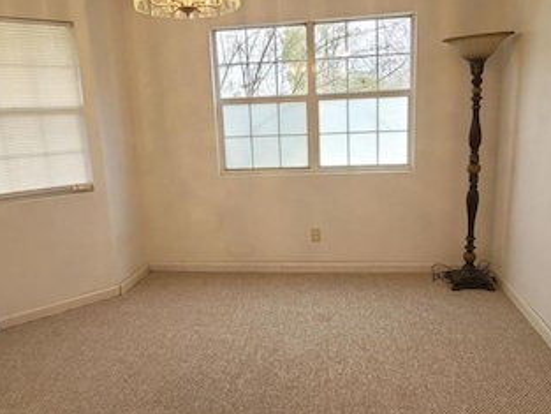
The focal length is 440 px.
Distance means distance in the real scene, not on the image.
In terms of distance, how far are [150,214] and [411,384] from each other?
8.61 ft

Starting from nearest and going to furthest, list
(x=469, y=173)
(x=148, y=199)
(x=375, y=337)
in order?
(x=375, y=337), (x=469, y=173), (x=148, y=199)

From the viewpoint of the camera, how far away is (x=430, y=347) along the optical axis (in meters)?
2.55

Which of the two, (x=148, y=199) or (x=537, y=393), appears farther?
(x=148, y=199)

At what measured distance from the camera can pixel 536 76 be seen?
2688 millimetres

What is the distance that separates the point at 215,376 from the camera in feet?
7.82

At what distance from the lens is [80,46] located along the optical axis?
123 inches

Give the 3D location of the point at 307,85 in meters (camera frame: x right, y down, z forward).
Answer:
(0.26, -1.00, 3.60)

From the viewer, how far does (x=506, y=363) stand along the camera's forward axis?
93.3 inches

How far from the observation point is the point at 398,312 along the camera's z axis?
9.84 feet

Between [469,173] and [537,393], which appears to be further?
[469,173]

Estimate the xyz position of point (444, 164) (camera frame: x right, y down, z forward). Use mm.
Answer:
(1343, -338, 3474)

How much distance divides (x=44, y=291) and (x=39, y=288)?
0.05m

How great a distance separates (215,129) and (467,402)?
2.67 m

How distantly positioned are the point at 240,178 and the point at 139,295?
4.11 feet

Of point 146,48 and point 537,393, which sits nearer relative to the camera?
point 537,393

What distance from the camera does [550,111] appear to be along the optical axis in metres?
2.52

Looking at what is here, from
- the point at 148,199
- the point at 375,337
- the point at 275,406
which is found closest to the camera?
the point at 275,406

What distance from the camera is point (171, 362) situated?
254 centimetres

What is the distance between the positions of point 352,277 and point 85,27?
110 inches

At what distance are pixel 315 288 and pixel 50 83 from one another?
8.08 feet

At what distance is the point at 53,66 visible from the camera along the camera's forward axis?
305 cm

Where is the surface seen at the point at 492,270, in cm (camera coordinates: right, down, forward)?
(173, 50, 350)
